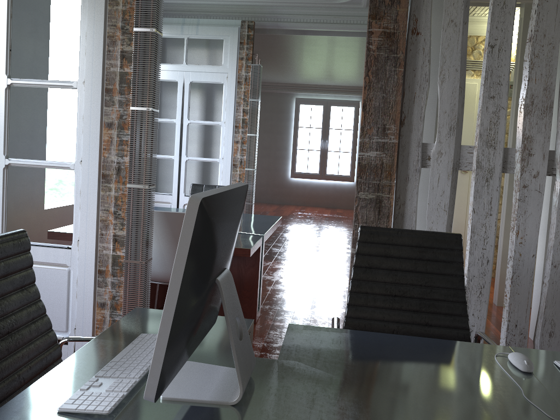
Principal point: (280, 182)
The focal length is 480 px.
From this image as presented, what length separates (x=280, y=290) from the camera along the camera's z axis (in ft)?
15.1

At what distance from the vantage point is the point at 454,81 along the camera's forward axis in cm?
225

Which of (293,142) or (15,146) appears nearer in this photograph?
(15,146)

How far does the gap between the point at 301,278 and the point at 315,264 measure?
0.71 meters

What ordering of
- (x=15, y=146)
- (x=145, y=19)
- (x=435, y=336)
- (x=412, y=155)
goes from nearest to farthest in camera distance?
1. (x=435, y=336)
2. (x=412, y=155)
3. (x=145, y=19)
4. (x=15, y=146)

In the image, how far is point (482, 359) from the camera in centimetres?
144

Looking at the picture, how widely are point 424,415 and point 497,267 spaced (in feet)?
12.8

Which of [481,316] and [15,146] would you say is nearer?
[481,316]

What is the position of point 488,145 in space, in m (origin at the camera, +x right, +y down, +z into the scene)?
(0.97, -0.18, 2.25)

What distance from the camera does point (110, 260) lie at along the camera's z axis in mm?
2561

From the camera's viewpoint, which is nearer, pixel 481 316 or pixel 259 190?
pixel 481 316

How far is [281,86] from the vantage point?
12.0 metres

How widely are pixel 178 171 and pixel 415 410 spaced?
16.1 ft

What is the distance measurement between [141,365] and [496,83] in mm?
1913

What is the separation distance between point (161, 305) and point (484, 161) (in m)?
2.74

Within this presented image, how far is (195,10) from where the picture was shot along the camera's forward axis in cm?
582

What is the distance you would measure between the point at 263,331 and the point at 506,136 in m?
3.76

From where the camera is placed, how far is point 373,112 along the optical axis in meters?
2.26

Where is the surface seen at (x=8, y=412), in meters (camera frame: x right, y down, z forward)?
(-0.56, 0.48, 1.01)

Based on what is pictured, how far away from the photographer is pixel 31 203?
2641 millimetres

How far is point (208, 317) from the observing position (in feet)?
3.79

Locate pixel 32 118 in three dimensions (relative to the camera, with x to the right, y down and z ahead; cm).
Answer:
(-133, -35, 261)

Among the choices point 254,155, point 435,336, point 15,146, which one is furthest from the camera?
point 254,155
